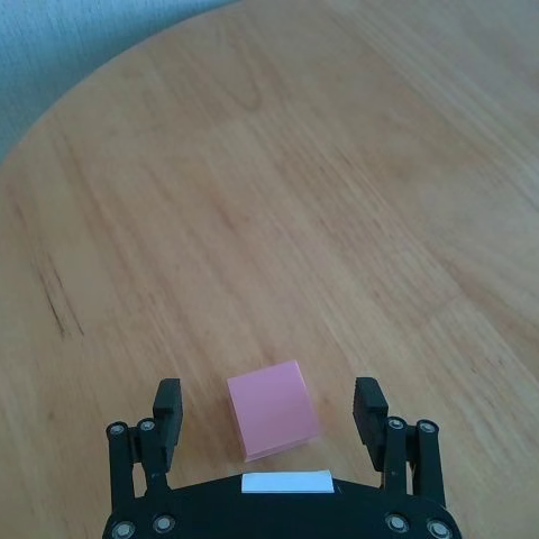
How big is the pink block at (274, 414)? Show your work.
Physical span: about 3.1 cm
Endpoints: (261, 370), (285, 450)
Apparent span = sqrt((285 - 261)^2 + (450 - 370)^2) = 84 px
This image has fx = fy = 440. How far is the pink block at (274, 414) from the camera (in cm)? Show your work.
Distance = focal length * physical span / apparent span = 440 * 3.1 / 84 = 16.2 cm
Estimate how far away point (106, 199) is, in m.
0.25
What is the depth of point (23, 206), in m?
0.25
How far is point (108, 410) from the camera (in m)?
0.20
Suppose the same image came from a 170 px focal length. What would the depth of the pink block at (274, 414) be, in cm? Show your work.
Distance = focal length * physical span / apparent span = 170 * 3.1 / 84 = 6.3 cm
